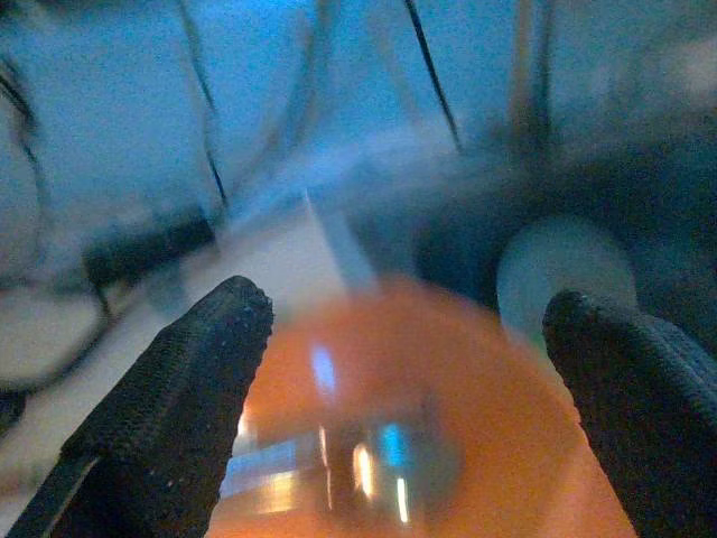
the spot at pixel [54, 313] ↔ the spot at pixel [75, 242] distance (cm) ... 10.1
the spot at pixel [232, 352] vs the spot at pixel [486, 128] closest ... spot at pixel [232, 352]
estimated depth of the spot at pixel [630, 351] (cm) ... 7.4
the spot at pixel [400, 131] z distance from camera (cm) ... 56.4
measured depth of the spot at pixel [268, 132] (cm) ... 50.0
the spot at pixel [630, 351] to the spot at pixel [232, 352] straight line (cm) ... 6.8
